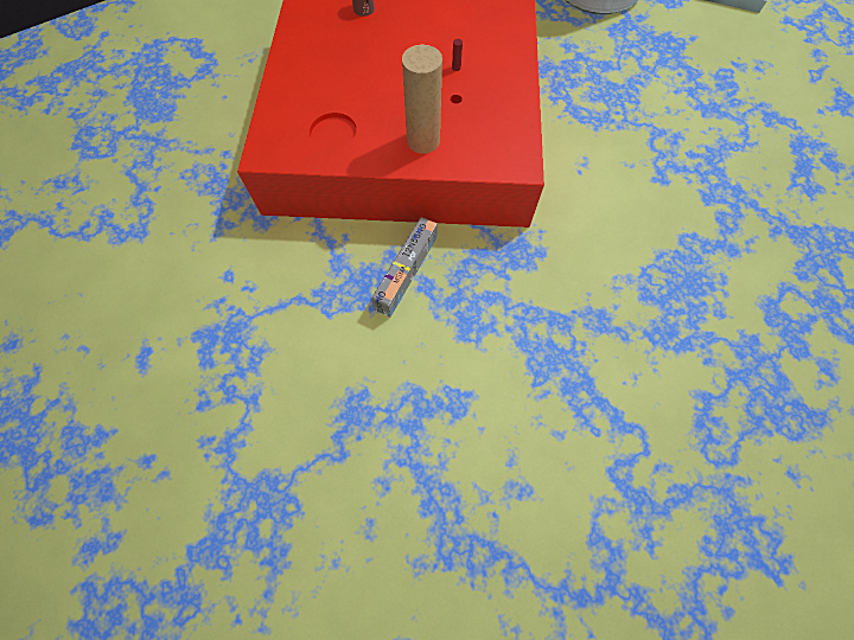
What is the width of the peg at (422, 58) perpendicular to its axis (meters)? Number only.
0.020
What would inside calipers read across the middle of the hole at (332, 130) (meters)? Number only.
0.029
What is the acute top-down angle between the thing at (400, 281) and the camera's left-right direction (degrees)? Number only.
63
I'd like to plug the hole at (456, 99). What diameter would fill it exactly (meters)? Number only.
0.008
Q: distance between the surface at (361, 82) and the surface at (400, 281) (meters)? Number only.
0.136
